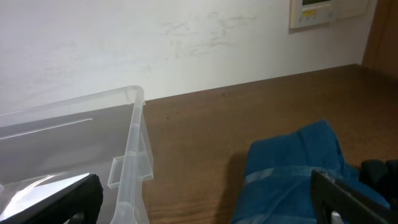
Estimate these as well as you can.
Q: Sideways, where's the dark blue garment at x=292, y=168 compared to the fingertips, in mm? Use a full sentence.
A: The lateral shift required before the jaws line up with the dark blue garment at x=292, y=168 is 105 mm right.
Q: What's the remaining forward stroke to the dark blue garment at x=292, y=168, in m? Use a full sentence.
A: Along the tool axis, the dark blue garment at x=292, y=168 sits beyond the tool tip by 0.106 m.
